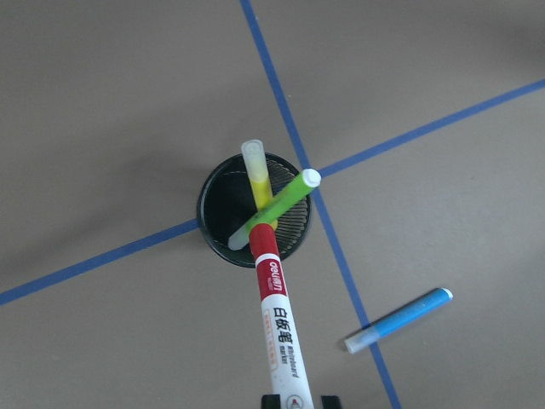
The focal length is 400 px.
Figure out whether the point at column 467, row 347 or the point at column 241, row 135 is nearer the camera.
Going with the point at column 241, row 135.
Figure out whether the point at column 223, row 351 or the point at column 511, row 89 is nearer the camera.
Going with the point at column 223, row 351.
Looking at this photo, what's the depth of the point at column 475, row 274?
Maybe 0.461 m.
Depth reading at the point at column 454, row 244?
Close to 0.455 m.
Please report the distance between the lens and the point at column 365, row 128.
Depth: 0.430 m.
